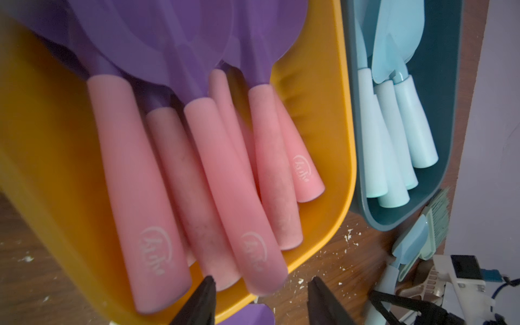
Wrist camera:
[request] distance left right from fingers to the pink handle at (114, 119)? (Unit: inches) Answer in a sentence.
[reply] In the left-right direction, the pink handle at (114, 119) is displaced from the claw by 2.7 in left.
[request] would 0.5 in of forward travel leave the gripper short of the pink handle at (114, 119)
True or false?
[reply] true
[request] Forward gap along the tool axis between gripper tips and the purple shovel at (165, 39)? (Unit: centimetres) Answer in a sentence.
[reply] Along where the gripper points, the separation between its tips and the purple shovel at (165, 39) is 5.3 cm.
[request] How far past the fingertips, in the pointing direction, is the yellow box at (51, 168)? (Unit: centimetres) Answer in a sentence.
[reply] The forward distance from the fingertips along the approach axis to the yellow box at (51, 168) is 0.9 cm.
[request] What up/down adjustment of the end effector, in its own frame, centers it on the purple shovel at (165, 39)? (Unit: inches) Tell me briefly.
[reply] It's 4.0 in up.
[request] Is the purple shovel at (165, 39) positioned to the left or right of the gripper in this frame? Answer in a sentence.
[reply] The side of the gripper that the purple shovel at (165, 39) is on is the left.
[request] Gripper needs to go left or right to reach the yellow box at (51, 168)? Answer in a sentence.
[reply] To grasp the yellow box at (51, 168), the jaws have to slide left.
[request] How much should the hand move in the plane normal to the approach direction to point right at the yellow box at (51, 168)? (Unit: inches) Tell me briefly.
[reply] You'd move 3.6 in left and 2.1 in up.
